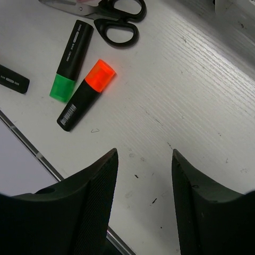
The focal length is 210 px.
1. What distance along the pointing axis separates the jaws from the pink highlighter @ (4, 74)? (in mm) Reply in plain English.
Looks like 167 mm.
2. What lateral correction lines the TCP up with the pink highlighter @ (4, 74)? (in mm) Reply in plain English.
Probably 209 mm to the left.
